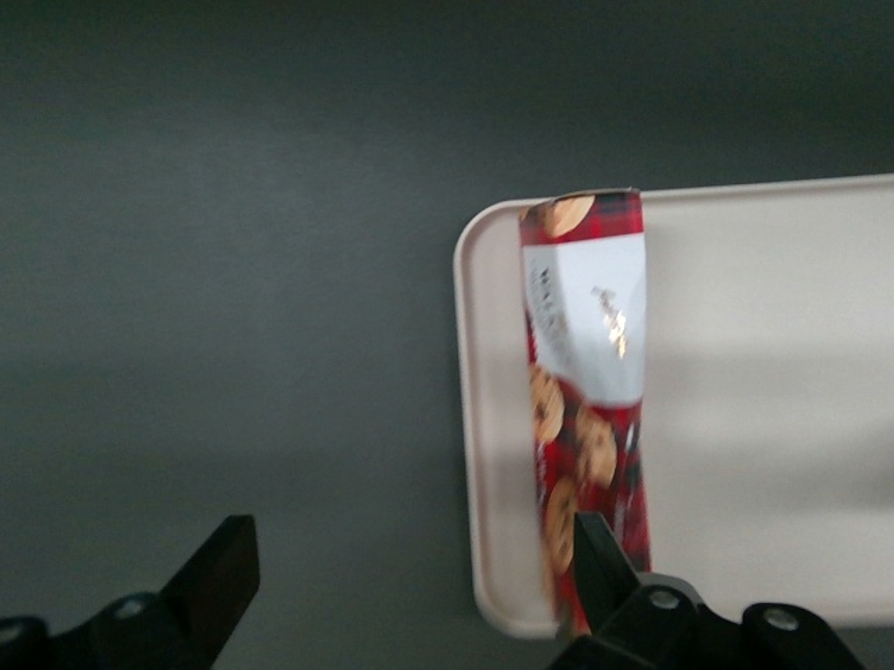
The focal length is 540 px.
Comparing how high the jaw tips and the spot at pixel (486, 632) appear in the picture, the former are higher.
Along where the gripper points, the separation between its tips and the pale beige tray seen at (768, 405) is 16.3 centimetres.
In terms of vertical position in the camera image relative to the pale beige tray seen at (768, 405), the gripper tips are further down.
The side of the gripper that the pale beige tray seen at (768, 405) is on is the right.
